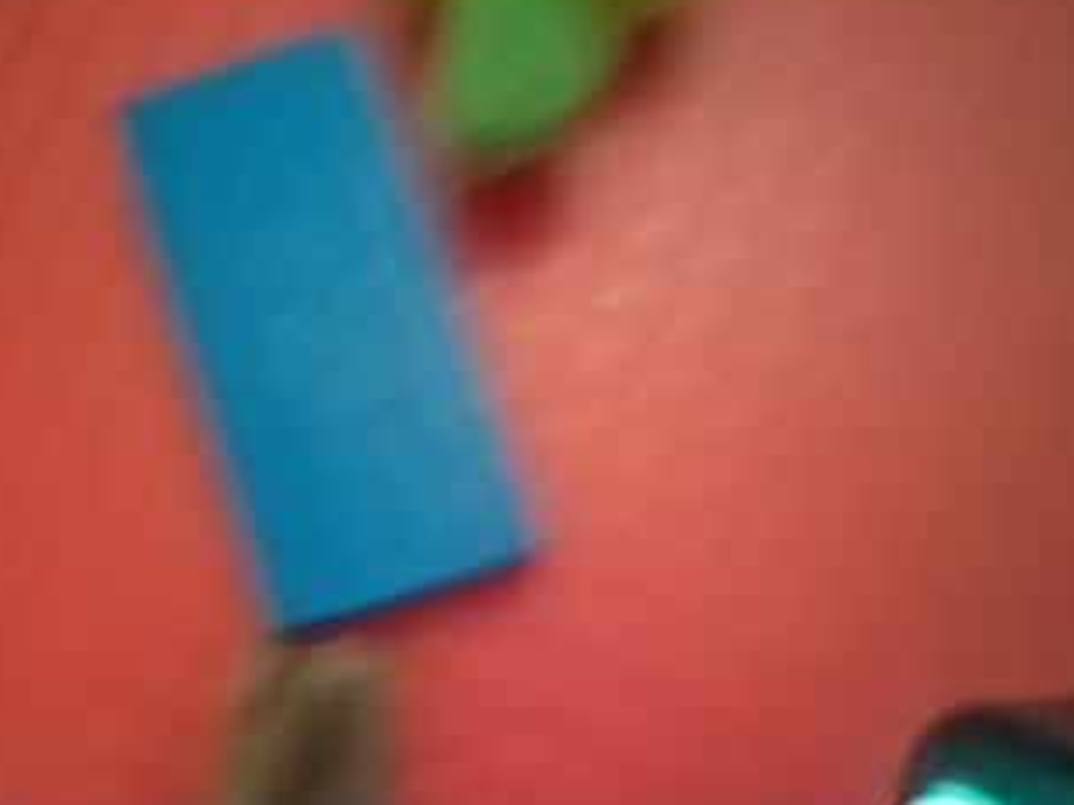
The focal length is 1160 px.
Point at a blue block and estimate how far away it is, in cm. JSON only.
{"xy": [306, 278], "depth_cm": 12.3}
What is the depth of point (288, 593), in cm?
12.0
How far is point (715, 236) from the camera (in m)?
0.14
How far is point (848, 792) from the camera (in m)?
0.13
